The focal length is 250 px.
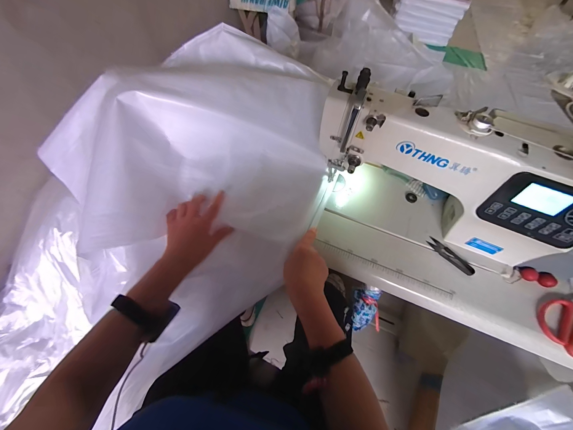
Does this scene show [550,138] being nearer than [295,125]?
Yes

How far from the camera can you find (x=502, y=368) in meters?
0.65

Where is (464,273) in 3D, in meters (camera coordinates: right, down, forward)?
(0.359, 0.118, 0.500)

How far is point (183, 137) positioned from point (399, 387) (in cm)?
119.2

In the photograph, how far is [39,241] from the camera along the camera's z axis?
0.97 m

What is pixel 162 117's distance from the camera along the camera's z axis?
0.46 metres

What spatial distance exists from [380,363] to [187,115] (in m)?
1.19

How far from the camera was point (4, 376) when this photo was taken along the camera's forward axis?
102.5 centimetres

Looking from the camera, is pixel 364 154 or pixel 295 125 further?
pixel 295 125

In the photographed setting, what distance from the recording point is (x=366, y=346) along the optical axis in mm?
1131

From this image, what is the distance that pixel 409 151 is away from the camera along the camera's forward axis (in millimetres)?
412

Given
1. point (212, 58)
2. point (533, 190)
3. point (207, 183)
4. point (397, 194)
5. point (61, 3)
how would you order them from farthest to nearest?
point (61, 3) → point (212, 58) → point (397, 194) → point (207, 183) → point (533, 190)

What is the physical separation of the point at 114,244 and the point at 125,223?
0.127 feet

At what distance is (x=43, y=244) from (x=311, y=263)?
1.13 meters

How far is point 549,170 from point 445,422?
2.681 ft

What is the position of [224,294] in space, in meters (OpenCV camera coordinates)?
(-0.128, 0.164, 0.512)

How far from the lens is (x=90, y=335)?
37.4 cm

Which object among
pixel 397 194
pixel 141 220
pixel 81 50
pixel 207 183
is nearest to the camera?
pixel 141 220

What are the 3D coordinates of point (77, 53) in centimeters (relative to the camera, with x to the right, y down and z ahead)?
(-98.4, -75.7, 116.6)

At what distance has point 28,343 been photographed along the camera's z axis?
1.01 metres

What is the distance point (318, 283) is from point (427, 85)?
65.41 inches

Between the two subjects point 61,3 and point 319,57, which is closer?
point 61,3

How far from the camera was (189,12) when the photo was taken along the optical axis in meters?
1.61
